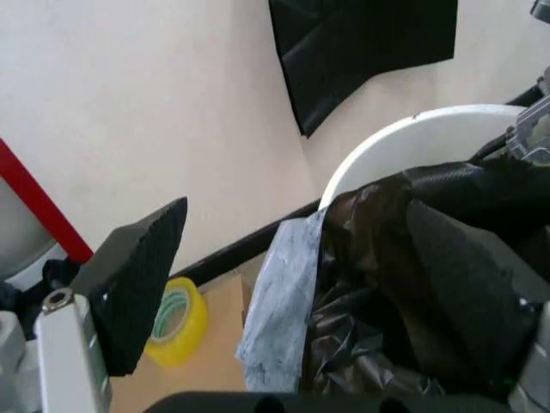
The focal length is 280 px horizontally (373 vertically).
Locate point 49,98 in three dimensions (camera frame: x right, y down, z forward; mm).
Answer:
(-356, -130, 434)

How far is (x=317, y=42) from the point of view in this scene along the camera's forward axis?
1.431 feet

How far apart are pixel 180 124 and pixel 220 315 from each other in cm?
27.4

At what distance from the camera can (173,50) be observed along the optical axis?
43.9 centimetres

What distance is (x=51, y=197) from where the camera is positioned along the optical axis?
50.8 centimetres

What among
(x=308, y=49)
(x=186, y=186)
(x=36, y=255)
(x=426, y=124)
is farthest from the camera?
(x=36, y=255)

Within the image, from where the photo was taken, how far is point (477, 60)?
1.803 ft

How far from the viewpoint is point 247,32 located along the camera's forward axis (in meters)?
0.449

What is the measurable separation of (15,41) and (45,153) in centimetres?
13.4

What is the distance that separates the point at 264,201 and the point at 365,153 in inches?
12.67

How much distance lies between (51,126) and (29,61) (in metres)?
0.077

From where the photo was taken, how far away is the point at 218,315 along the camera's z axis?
53.0 cm

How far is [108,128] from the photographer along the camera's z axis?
1.553 ft

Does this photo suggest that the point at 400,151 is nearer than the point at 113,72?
Yes

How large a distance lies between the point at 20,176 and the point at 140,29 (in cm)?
42.1

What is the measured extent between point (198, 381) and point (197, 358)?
3.3cm

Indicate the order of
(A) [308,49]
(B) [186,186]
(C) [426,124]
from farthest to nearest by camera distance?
(B) [186,186] > (A) [308,49] > (C) [426,124]

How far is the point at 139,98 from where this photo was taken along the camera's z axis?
1.514ft

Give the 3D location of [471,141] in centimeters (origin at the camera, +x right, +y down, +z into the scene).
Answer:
(22.0, -5.6, 31.0)

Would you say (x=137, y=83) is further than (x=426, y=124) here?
Yes

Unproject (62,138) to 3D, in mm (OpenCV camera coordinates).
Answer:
(-359, -89, 464)

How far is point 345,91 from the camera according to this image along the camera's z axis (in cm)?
49.6

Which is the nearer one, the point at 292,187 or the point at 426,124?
the point at 426,124
